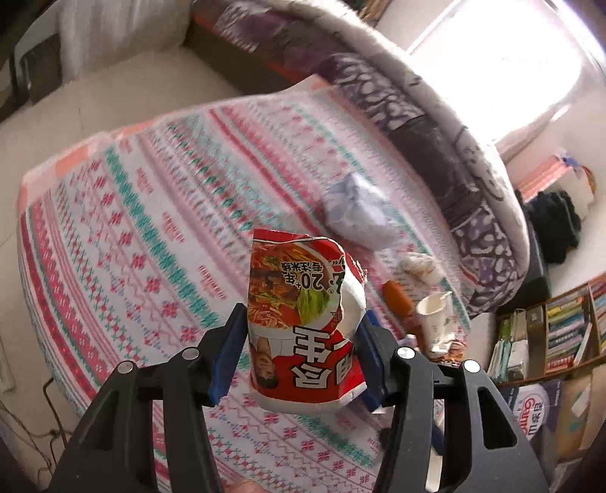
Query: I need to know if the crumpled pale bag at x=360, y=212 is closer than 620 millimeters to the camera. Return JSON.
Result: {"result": true}
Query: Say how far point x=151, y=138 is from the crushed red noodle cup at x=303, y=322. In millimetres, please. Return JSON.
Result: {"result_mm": 297}
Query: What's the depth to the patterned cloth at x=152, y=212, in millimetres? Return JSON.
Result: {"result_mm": 210}
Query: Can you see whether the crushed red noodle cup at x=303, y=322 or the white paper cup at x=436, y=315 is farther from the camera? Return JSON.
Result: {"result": "white paper cup"}
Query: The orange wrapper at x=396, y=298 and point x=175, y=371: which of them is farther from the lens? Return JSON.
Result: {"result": "orange wrapper at x=396, y=298"}
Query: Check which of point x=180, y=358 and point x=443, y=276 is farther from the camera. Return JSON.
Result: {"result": "point x=443, y=276"}
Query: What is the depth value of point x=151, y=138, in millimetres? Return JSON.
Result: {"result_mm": 234}
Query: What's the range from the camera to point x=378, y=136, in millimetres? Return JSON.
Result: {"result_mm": 456}
